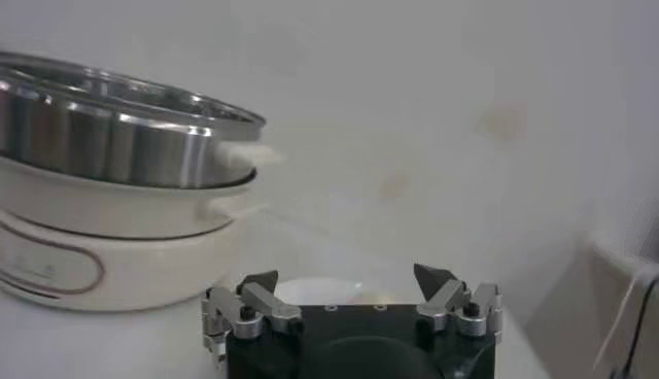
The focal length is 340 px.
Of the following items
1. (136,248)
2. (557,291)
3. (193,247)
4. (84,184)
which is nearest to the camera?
(84,184)

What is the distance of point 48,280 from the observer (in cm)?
28.4

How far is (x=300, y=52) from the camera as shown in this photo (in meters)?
0.67

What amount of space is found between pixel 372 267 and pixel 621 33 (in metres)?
0.61

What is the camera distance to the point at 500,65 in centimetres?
61.4

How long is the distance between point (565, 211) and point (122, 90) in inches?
30.56

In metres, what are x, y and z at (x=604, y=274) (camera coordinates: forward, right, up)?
(0.632, 0.514, -0.148)

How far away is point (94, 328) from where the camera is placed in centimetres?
31.4

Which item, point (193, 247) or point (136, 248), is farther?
point (193, 247)

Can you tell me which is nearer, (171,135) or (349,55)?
(171,135)

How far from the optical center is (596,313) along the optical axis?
2.150 feet

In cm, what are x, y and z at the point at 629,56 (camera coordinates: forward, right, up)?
(58.7, 52.0, 24.4)

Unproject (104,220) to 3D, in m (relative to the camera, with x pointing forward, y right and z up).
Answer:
(0.276, -0.187, -0.021)

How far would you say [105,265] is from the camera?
0.934 ft

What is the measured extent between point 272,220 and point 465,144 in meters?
0.41

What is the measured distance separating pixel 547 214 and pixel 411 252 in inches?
10.48

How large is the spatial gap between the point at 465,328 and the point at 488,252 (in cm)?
57.6

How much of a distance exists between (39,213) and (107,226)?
0.05 m

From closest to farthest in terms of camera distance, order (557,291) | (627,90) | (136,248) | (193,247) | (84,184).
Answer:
(84,184), (136,248), (193,247), (627,90), (557,291)

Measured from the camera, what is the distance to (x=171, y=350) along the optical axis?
12.80 inches

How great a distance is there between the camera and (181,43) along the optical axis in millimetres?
702

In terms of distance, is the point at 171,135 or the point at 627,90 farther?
the point at 627,90

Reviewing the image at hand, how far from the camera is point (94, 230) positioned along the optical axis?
276 millimetres
